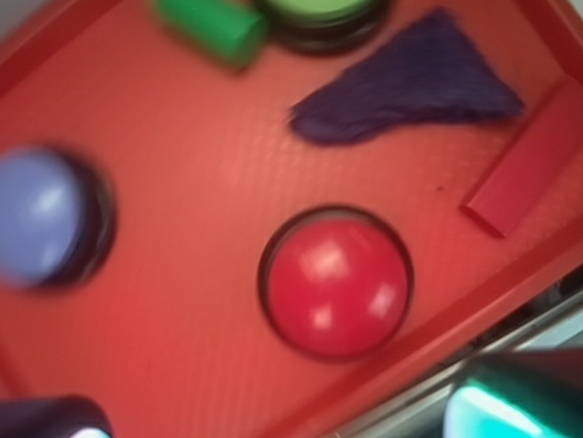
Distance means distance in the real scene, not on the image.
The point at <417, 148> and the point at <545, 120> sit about 7.0 centimeters from each other.
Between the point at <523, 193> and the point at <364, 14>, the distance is 13.1 centimeters.
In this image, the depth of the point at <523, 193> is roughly 24.4 centimeters.
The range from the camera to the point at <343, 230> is 23.4 centimeters.
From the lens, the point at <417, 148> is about 26.3 centimeters away.
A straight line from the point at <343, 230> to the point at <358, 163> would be 5.0 centimeters long.
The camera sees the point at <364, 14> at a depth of 25.3 centimeters.
